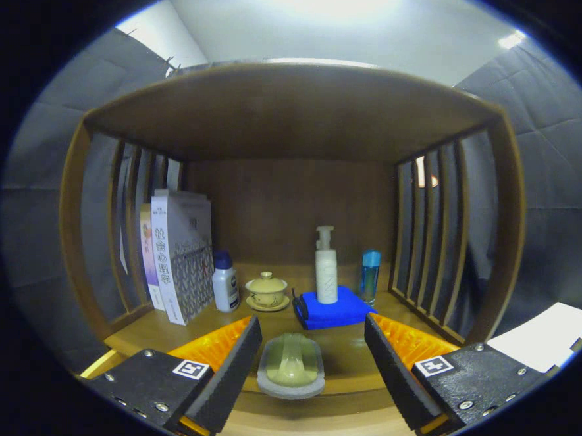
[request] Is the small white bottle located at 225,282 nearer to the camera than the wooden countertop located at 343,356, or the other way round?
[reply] the wooden countertop
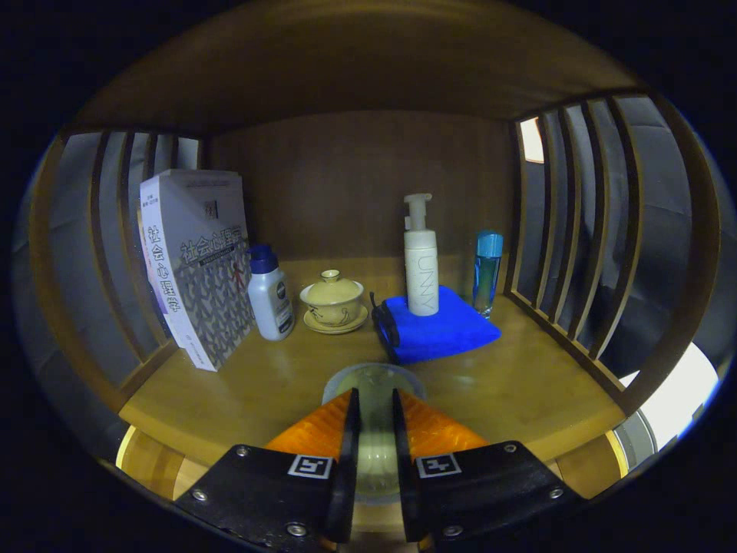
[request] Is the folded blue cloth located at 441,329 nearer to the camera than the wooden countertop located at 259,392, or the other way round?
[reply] the wooden countertop
